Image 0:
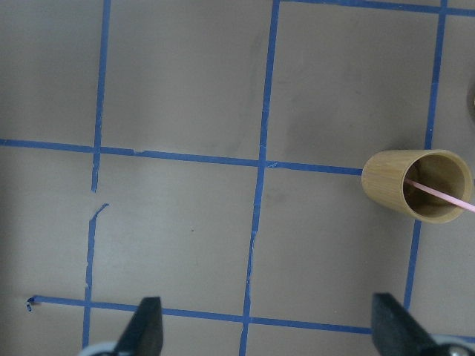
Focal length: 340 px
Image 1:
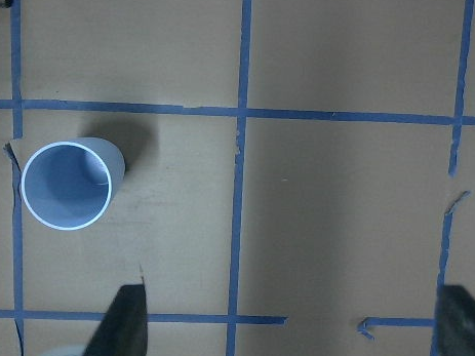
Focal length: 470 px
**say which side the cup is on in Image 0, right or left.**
right

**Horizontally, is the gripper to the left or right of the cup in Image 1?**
right

